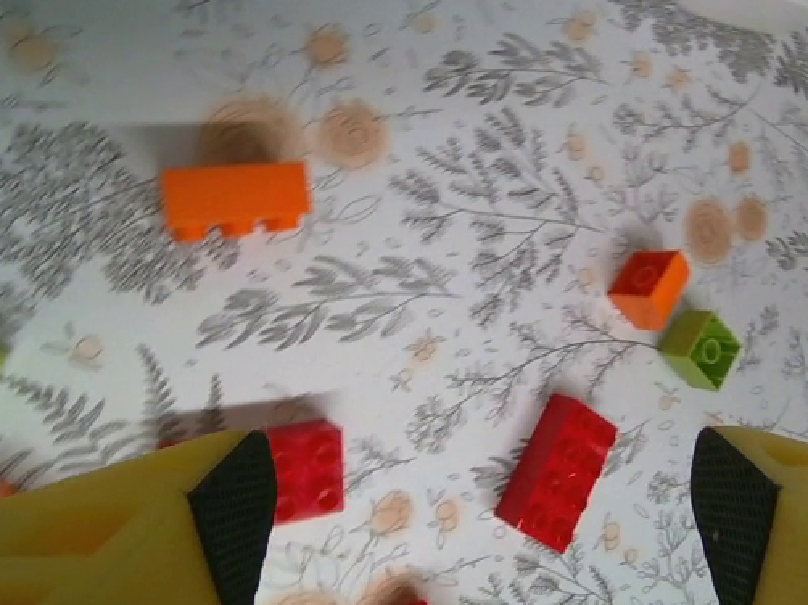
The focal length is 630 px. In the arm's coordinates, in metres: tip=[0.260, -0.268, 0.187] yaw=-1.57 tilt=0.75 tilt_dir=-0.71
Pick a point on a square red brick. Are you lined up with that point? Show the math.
Square red brick: pixel (306, 470)
Going straight down, the gripper lands at: (250, 355)
Offset right in the picture ≈ 0.017 m
Offset up in the picture ≈ -0.042 m
Picture right, in the arm's axes = (cos(yaw), sin(yaw)) = (cos(-1.57), sin(-1.57)) = (0.001, -1.000)
Picture up, in the arm's axes = (-sin(yaw), cos(yaw)) = (1.000, 0.001)
Move = offset right × picture right + offset up × picture up = 0.017 × (0.001, -1.000) + (-0.042) × (1.000, 0.001) = (-0.042, -0.017) m
Goal = tip + move = (0.260, -0.268) + (-0.042, -0.017) = (0.218, -0.285) m
Distance to move = √((-0.042)² + (-0.017)²) = 0.045 m
Lined up (within 0.02 m)? 0.045 ≥ 0.02, so no
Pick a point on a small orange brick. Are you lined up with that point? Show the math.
Small orange brick: pixel (651, 285)
Going straight down, the gripper lands at: (250, 355)
Offset right in the picture ≈ 0.188 m
Offset up in the picture ≈ 0.023 m
Picture right, in the arm's axes = (cos(yaw), sin(yaw)) = (cos(-1.57), sin(-1.57)) = (0.001, -1.000)
Picture up, in the arm's axes = (-sin(yaw), cos(yaw)) = (1.000, 0.001)
Move = offset right × picture right + offset up × picture up = 0.188 × (0.001, -1.000) + 0.023 × (1.000, 0.001) = (0.023, -0.188) m
Goal = tip + move = (0.260, -0.268) + (0.023, -0.188) = (0.283, -0.456) m
Distance to move = √(0.023² + (-0.188)²) = 0.189 m
Lined up (within 0.02 m)? 0.189 ≥ 0.02, so no
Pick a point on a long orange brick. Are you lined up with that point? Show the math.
Long orange brick: pixel (237, 198)
Going straight down, the gripper lands at: (250, 355)
Offset right in the picture ≈ -0.011 m
Offset up in the picture ≈ 0.056 m
Picture right, in the arm's axes = (cos(yaw), sin(yaw)) = (cos(-1.57), sin(-1.57)) = (0.001, -1.000)
Picture up, in the arm's axes = (-sin(yaw), cos(yaw)) = (1.000, 0.001)
Move = offset right × picture right + offset up × picture up = -0.011 × (0.001, -1.000) + 0.056 × (1.000, 0.001) = (0.056, 0.011) m
Goal = tip + move = (0.260, -0.268) + (0.056, 0.011) = (0.316, -0.257) m
Distance to move = √(0.056² + 0.011²) = 0.057 m
Lined up (within 0.02 m)? 0.057 ≥ 0.02, so no
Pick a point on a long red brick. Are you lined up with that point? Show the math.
Long red brick: pixel (557, 470)
Going straight down, the gripper lands at: (250, 355)
Offset right in the picture ≈ 0.131 m
Offset up in the picture ≈ -0.060 m
Picture right, in the arm's axes = (cos(yaw), sin(yaw)) = (cos(-1.57), sin(-1.57)) = (0.001, -1.000)
Picture up, in the arm's axes = (-sin(yaw), cos(yaw)) = (1.000, 0.001)
Move = offset right × picture right + offset up × picture up = 0.131 × (0.001, -1.000) + (-0.060) × (1.000, 0.001) = (-0.060, -0.131) m
Goal = tip + move = (0.260, -0.268) + (-0.060, -0.131) = (0.200, -0.399) m
Distance to move = √((-0.060)² + (-0.131)²) = 0.144 m
Lined up (within 0.02 m)? 0.144 ≥ 0.02, so no
